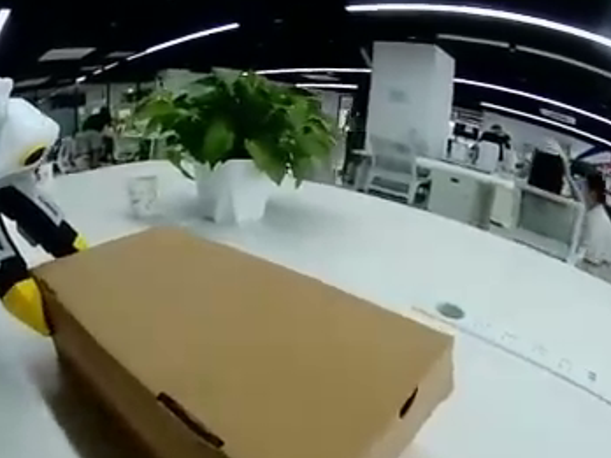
distance from camera to the small white cup seen at column 143, row 192	28.3 inches
distance from camera to the shoe box seen at column 237, row 374	5.8 inches
distance from camera to the spot at pixel column 243, row 229	27.0 inches
distance from camera to the spot at pixel column 39, row 71	191.4 inches
